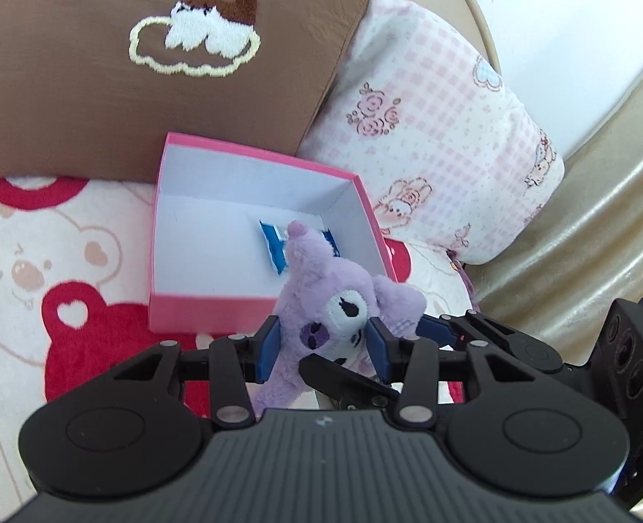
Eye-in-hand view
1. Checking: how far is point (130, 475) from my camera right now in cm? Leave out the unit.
3.8
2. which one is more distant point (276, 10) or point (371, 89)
point (371, 89)
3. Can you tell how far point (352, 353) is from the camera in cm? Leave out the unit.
15.4
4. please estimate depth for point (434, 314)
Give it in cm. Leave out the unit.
56.4
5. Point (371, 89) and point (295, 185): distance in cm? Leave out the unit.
18.1
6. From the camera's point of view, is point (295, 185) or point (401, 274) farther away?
point (401, 274)
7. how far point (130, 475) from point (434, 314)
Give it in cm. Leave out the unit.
58.6
